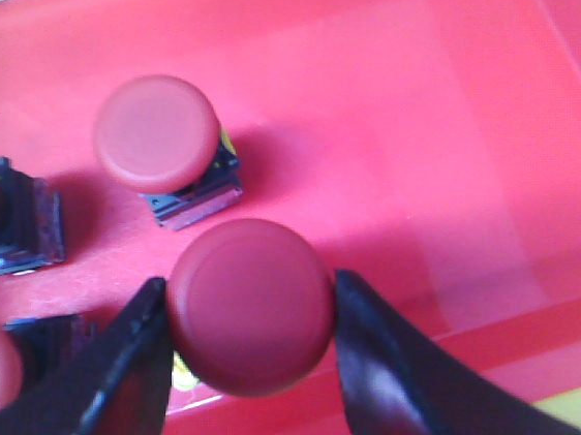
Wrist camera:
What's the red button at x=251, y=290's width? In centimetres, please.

Approx. 3.4 cm

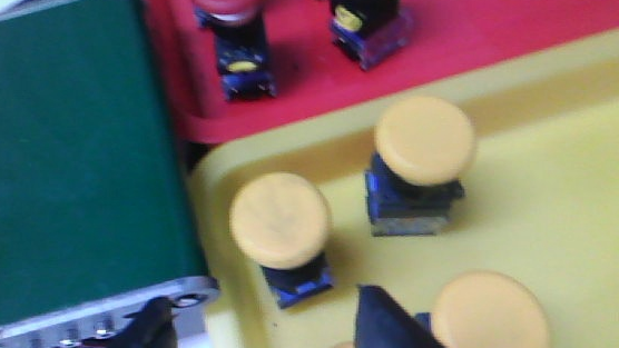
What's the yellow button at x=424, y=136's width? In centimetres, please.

Approx. 3.8 cm

